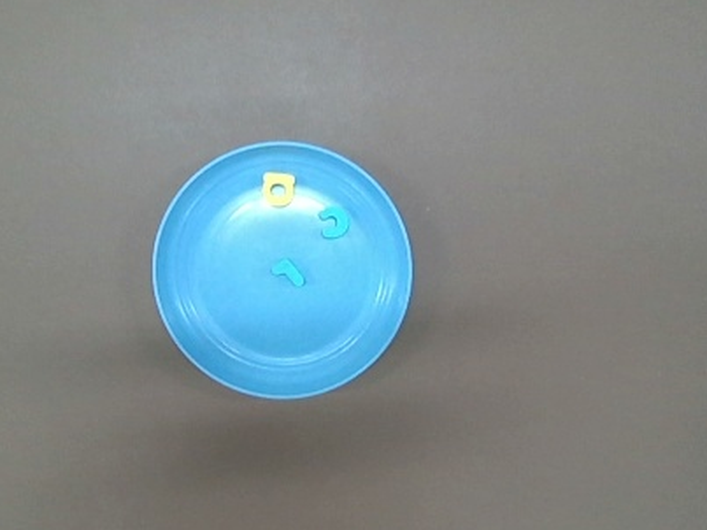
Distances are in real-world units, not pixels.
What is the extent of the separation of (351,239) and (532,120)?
17.0 centimetres

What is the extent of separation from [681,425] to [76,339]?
51.4 centimetres

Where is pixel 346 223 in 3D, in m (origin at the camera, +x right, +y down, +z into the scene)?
(-0.006, -0.031, 0.535)

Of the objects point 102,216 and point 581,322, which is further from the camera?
point 581,322

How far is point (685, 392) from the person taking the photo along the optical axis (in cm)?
58.5

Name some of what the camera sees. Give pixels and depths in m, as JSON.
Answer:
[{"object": "blue plate", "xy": [269, 346], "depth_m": 0.540}]

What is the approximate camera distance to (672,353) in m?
0.58

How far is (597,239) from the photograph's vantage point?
0.56m

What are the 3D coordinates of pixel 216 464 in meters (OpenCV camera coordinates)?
(-0.114, 0.166, 0.551)

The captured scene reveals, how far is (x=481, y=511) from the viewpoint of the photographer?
577 mm

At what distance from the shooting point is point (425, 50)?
0.54 m

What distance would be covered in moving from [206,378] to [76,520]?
16.6cm

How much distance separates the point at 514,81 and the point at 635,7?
0.11 metres

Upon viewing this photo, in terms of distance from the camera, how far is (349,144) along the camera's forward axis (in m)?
0.54

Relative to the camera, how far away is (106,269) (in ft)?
1.73

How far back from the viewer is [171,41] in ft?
1.69

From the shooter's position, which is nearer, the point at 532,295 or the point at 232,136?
the point at 232,136
